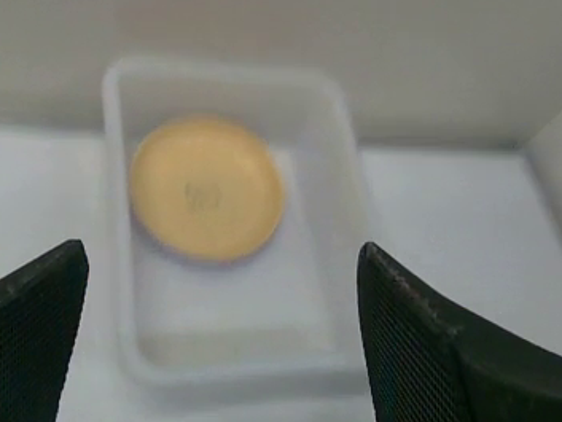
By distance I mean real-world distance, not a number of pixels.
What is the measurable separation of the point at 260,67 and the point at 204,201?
0.613 ft

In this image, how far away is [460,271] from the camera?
0.910m

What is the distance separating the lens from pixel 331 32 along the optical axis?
77.0 centimetres

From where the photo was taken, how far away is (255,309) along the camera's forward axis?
766 millimetres

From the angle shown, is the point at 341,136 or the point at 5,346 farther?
the point at 341,136

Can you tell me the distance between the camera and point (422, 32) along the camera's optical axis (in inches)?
31.53

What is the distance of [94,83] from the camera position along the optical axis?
2.499ft

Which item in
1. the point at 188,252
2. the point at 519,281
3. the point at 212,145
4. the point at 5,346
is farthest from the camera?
the point at 519,281

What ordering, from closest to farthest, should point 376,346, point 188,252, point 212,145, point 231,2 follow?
point 376,346
point 231,2
point 188,252
point 212,145

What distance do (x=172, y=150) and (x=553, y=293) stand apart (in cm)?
59.4

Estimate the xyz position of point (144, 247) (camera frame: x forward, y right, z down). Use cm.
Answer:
(75.4, -16.6, 4.4)

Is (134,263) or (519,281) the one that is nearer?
(134,263)

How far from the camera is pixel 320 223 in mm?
821

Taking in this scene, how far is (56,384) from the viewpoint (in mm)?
126

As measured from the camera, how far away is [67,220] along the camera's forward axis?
0.741 meters

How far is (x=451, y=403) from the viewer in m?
0.082

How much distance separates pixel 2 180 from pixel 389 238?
521 millimetres

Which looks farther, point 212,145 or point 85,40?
point 212,145

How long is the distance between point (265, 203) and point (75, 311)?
0.685 metres

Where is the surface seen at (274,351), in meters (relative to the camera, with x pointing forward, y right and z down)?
(0.747, -0.008, 0.165)

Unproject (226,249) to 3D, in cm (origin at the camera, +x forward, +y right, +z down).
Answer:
(77.5, -6.8, 4.7)

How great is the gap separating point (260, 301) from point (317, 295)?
79 millimetres

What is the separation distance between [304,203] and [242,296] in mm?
164
